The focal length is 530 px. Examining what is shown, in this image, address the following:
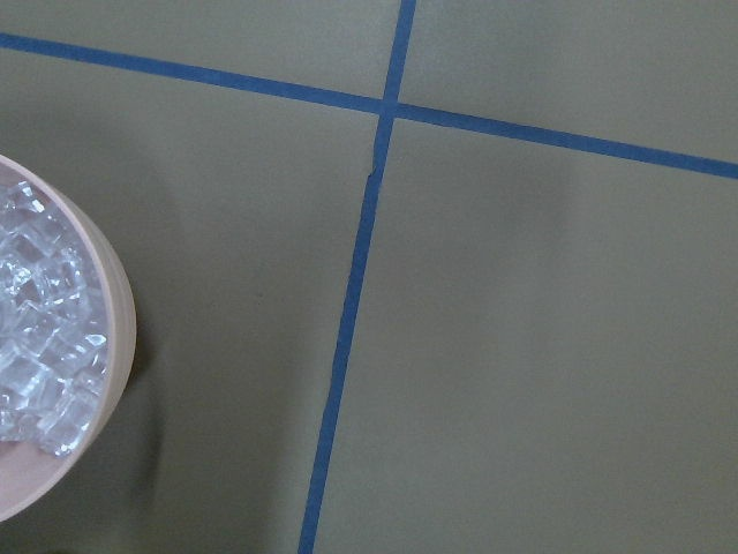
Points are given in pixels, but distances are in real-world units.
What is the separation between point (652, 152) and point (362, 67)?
0.202m

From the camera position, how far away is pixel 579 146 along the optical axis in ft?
1.170

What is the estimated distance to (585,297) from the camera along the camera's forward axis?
356mm

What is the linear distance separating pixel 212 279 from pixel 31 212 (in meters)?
0.110

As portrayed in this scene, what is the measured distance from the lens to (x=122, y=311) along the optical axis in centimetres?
28.3

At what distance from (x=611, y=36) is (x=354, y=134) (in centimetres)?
18.5

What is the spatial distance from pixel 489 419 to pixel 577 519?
8.9 centimetres

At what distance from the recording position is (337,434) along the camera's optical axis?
357 millimetres

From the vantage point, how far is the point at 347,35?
0.359 meters

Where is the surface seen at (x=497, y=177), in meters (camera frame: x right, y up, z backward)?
(0.085, 0.066, -0.357)

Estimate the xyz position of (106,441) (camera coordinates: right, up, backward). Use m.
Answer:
(-0.177, -0.111, -0.357)

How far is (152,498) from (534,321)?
0.281 meters

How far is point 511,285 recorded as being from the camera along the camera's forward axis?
0.357m

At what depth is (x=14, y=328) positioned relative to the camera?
0.300 meters

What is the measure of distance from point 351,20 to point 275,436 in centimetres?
28.4

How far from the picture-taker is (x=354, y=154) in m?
0.358

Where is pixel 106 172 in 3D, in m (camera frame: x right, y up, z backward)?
(-0.178, 0.069, -0.359)

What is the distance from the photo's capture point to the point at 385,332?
35.7cm
